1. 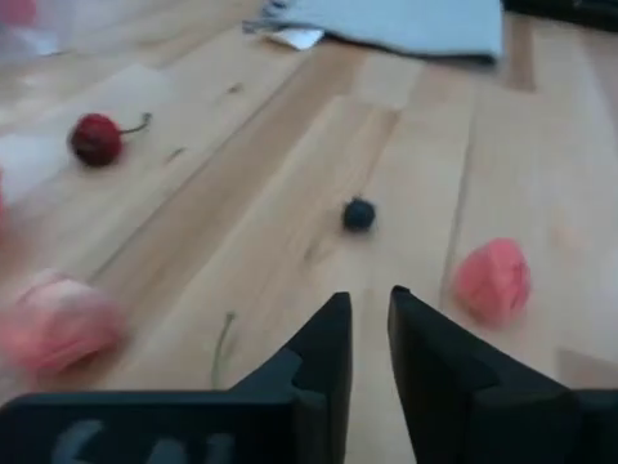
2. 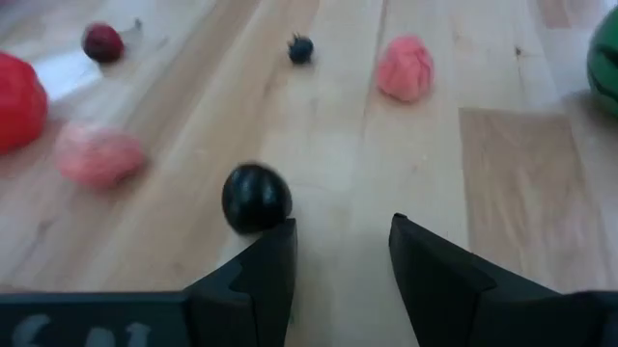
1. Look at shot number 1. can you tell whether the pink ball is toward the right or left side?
Left.
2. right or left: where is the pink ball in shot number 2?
Right.
